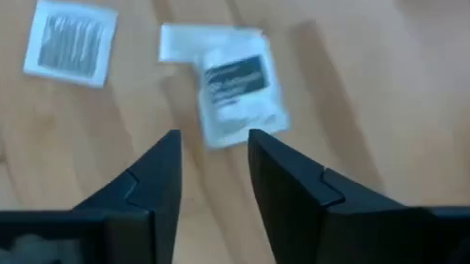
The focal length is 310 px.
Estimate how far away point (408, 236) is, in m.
0.041
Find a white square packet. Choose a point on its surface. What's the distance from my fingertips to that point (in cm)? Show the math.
Where the fingertips would meet: at (223, 146), depth ~ 10.9 cm
White square packet: at (72, 27), depth ~ 20.2 cm
Forward = object depth - fingertip depth = 20.2 - 10.9 = 9.3 cm
Right of the fingertips ~ -8.9 cm
Down from the fingertips ~ -6.1 cm
Straight-line distance = sqrt(forward**2 + right**2 + down**2) = sqrt(9.3**2 + (-8.9)**2 + (-6.1)**2) = 14.2 cm
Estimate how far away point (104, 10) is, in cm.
19.9
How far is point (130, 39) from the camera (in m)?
0.196
